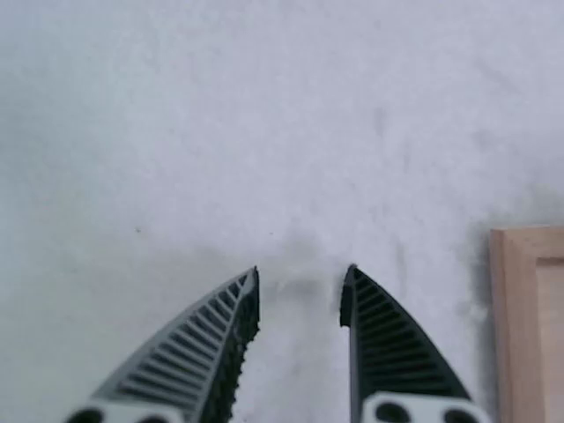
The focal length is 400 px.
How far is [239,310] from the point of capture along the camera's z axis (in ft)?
0.346

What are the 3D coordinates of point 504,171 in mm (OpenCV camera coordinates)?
(72, -13, 130)

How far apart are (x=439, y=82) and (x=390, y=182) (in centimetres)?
3.6

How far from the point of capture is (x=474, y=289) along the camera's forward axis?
0.131 metres

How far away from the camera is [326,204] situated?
13.5cm

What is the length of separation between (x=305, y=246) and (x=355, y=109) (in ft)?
0.160

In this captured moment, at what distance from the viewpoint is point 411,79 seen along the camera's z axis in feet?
0.432

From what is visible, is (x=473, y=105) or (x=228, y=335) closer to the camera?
(x=228, y=335)

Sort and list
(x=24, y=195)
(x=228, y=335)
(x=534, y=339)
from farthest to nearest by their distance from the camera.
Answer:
(x=24, y=195), (x=534, y=339), (x=228, y=335)

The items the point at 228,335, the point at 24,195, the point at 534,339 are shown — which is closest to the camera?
the point at 228,335

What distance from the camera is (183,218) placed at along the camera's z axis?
0.138m

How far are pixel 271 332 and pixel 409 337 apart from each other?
5.5 centimetres

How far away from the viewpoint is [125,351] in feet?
0.462

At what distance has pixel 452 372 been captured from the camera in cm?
8.5

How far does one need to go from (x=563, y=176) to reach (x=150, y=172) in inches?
5.40

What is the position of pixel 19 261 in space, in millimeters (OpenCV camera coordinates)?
(-94, 18, 143)

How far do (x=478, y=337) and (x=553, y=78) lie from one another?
3.45 inches

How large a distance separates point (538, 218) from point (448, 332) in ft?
0.155

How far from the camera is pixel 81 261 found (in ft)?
0.464

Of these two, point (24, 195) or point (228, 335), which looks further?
point (24, 195)

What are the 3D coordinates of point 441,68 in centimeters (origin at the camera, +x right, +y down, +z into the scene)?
(5.2, -4.7, 13.1)

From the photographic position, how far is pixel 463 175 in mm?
131
